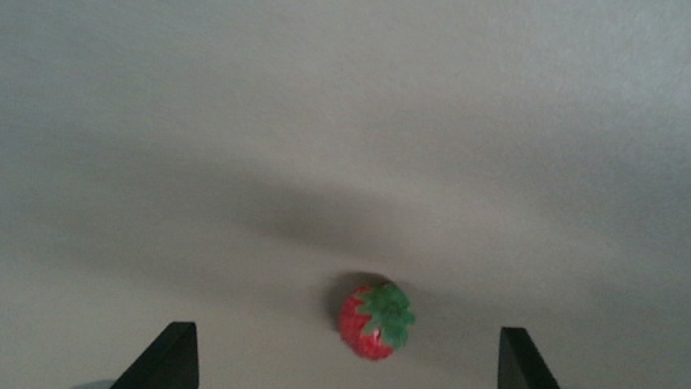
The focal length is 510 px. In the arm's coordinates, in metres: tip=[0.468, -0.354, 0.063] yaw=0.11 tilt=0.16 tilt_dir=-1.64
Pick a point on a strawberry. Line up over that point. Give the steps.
Strawberry: pixel (375, 315)
Where the gripper would land: (362, 264)
Gap right in the image: about 0.006 m
Gap up in the image: about -0.017 m
Image right, in the arm's axes = (cos(yaw), sin(yaw)) = (cos(0.11), sin(0.11)) = (0.994, 0.110)
Image up, in the arm's axes = (-sin(yaw), cos(yaw)) = (-0.110, 0.994)
Move = gap right * image right + gap up * image up = 0.006 * (0.994, 0.110) + (-0.017) * (-0.110, 0.994) = (0.008, -0.016) m
Goal = tip + move = (0.468, -0.354) + (0.008, -0.016) = (0.476, -0.370) m
Distance to move = sqrt(0.008^2 + (-0.016)^2) = 0.018 m
Lined up before moving (within 0.02 m)? 0.018 < 0.02, so yes
